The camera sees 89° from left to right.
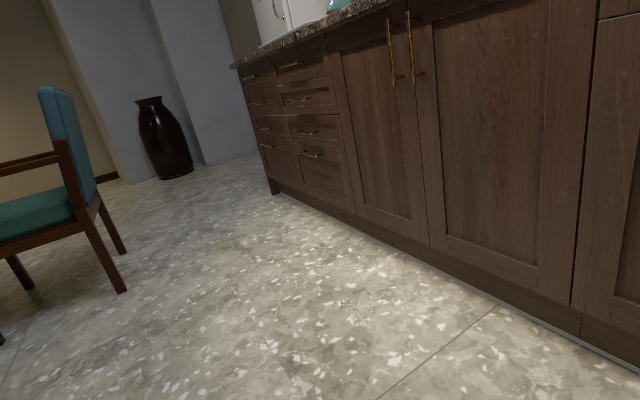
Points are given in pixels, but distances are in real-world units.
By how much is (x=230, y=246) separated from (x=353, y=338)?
3.169 feet

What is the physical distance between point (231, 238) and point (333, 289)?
0.83 m

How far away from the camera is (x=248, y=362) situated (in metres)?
0.97

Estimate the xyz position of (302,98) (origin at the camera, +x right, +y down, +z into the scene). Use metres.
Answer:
(-0.074, -0.429, 1.368)

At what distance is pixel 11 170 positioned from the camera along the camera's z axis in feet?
4.00

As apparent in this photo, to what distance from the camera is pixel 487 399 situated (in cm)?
72.9

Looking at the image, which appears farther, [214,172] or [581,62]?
[214,172]

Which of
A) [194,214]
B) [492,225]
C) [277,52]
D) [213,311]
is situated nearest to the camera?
[492,225]

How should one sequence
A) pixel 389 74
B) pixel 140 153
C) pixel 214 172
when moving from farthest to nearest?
pixel 140 153 → pixel 214 172 → pixel 389 74

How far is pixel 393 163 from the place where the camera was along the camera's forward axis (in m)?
1.09

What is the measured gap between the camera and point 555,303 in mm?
827

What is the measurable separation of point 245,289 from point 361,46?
100.4 cm

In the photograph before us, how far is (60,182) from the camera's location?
4.09 m

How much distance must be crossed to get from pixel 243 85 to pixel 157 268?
3.944ft

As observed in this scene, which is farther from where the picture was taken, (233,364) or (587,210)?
(233,364)

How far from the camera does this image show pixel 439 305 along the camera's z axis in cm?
102.4

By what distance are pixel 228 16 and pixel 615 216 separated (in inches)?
148.68

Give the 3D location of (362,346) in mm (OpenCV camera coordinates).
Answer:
(123, 424, 937)

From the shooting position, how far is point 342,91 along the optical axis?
1177mm

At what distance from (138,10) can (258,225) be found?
3.24m

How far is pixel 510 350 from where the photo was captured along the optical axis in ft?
2.72

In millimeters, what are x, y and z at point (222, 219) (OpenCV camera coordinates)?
(-641, 128, 2126)

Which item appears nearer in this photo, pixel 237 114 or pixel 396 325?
pixel 396 325
